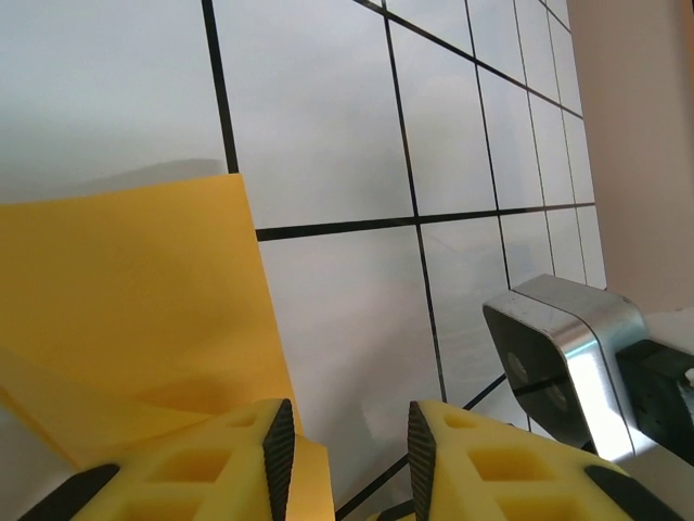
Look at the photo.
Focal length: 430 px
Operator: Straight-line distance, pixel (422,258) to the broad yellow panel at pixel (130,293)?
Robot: Around 0.138 meters.
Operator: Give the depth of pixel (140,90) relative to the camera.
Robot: Around 0.112 meters.
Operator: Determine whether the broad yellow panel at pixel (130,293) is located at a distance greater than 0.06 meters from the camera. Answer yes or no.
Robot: Yes.
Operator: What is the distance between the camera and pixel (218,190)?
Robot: Around 0.121 meters.
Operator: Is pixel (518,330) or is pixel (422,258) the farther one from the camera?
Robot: Pixel (422,258).
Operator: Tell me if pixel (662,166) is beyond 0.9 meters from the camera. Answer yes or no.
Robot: No.
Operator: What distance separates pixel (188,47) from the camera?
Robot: Around 0.124 meters.
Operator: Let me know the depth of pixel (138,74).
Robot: Around 0.113 meters.
